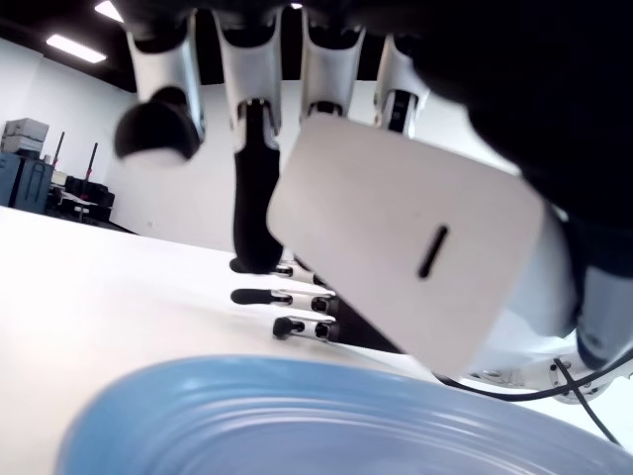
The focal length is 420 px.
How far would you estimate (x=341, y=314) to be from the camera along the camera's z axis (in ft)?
0.92

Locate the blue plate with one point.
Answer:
[296,426]

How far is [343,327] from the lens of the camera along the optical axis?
0.28 metres
